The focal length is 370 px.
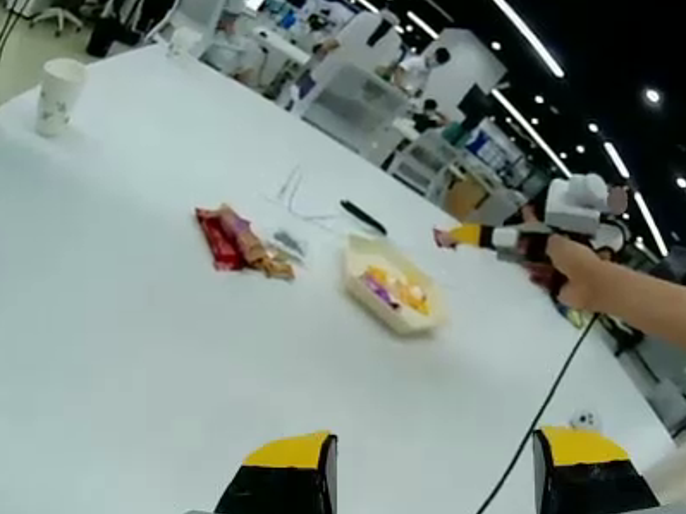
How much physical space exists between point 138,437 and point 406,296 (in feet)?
1.524

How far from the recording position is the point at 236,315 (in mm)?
366

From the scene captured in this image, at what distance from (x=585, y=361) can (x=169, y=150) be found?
134.2 cm

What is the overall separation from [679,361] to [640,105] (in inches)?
157.15

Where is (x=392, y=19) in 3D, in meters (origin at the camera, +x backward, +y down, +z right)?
(-2.027, -1.558, 0.240)

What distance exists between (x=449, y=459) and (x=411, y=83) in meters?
4.227

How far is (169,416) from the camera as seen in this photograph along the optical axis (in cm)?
23.9

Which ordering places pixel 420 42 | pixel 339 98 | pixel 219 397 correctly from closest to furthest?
pixel 219 397 < pixel 339 98 < pixel 420 42

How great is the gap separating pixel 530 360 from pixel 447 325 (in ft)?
0.950

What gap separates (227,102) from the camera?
823 mm

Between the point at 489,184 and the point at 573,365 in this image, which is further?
the point at 489,184

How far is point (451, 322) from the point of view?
64.9 centimetres

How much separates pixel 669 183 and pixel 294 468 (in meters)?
5.596

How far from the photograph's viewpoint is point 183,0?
1.545 metres

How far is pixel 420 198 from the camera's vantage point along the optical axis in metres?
1.267

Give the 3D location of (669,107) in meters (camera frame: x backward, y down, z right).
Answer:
(-2.527, -1.722, 3.426)

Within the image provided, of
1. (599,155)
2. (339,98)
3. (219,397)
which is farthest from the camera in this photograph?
(599,155)

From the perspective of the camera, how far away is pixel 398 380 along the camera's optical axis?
43.3cm

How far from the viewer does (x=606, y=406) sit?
80.4 centimetres

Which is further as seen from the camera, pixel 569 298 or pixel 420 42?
pixel 420 42

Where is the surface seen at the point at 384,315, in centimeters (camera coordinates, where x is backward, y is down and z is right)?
(-50.7, 8.2, 5.7)

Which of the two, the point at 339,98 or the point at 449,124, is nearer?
the point at 339,98

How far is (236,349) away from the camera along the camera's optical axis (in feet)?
1.089
